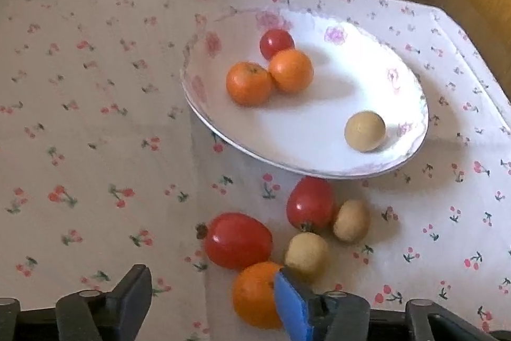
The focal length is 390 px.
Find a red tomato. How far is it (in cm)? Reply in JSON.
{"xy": [236, 242], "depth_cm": 19.8}
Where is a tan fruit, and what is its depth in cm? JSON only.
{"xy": [352, 220], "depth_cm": 21.6}
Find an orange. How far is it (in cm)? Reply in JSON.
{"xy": [253, 291], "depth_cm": 18.3}
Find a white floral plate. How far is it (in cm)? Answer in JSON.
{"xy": [297, 132], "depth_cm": 26.7}
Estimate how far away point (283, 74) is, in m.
0.268
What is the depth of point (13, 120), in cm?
25.4
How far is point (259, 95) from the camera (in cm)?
26.6
